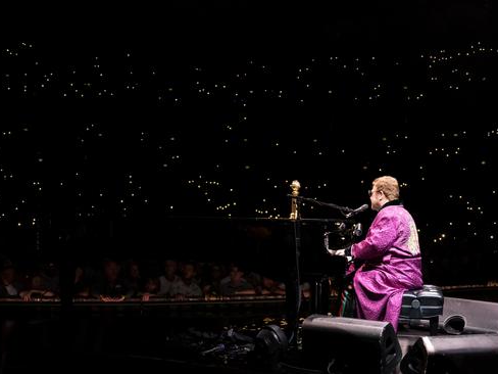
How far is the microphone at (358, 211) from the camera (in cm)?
409.6
